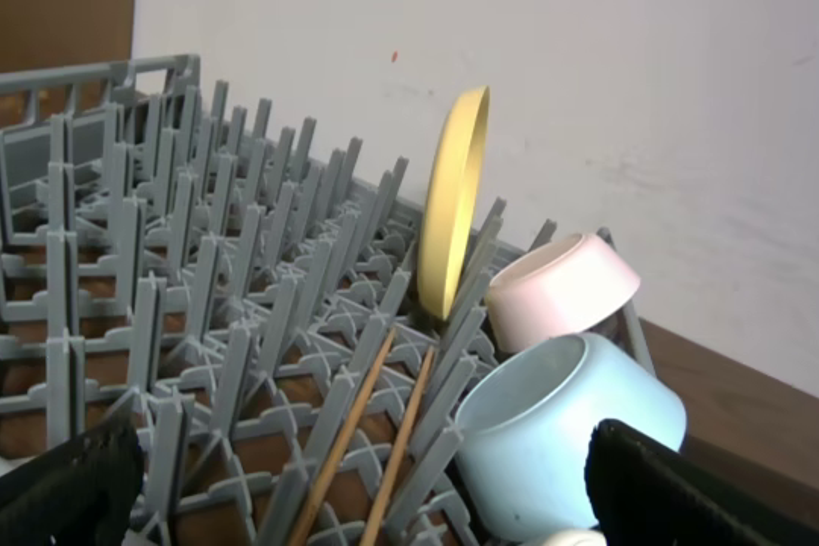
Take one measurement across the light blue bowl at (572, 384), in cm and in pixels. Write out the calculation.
Real size ≈ 10.6 cm
Edges: (477, 509), (635, 363)
Size in the image = √((635 − 477)² + (509 − 363)²) = 215 px
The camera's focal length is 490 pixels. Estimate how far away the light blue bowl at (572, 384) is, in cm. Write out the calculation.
Depth = focal length × real size / size in the image = 490 × 10.6 / 215 = 24.2 cm
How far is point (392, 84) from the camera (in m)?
0.57
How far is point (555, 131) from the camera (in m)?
0.54
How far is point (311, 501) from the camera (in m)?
0.24
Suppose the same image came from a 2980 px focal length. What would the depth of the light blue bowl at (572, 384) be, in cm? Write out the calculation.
Depth = focal length × real size / size in the image = 2980 × 10.6 / 215 = 146.9 cm
